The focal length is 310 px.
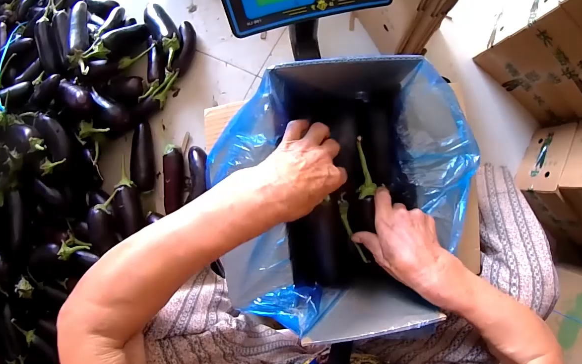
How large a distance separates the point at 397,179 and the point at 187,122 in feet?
1.673

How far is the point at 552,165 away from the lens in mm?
547

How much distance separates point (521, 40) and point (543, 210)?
1.463 ft

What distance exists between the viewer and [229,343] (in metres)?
0.339

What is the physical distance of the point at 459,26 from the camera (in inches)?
26.88

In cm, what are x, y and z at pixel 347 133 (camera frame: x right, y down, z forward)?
(7.9, -6.8, 42.1)

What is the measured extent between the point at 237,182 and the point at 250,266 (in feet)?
0.569

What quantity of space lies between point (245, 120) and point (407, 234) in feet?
0.793

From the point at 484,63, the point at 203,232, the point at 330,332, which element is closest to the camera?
the point at 203,232

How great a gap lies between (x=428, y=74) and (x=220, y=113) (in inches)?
11.17

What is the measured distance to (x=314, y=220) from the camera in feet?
1.342

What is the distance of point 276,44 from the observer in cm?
68.6

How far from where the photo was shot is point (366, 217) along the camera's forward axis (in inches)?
16.31

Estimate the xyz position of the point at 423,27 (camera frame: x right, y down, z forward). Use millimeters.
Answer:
(229, -270, 444)

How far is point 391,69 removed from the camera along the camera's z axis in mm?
401

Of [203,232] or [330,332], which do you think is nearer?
[203,232]

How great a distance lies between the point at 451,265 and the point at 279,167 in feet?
0.734

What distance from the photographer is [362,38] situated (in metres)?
0.698

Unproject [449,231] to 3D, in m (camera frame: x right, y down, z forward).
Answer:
(0.209, 0.065, 0.360)

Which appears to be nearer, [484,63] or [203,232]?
[203,232]

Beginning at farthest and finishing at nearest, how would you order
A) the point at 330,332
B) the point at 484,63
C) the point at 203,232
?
the point at 484,63
the point at 330,332
the point at 203,232

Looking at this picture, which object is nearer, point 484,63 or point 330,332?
point 330,332

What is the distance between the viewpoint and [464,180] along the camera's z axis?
1.219ft
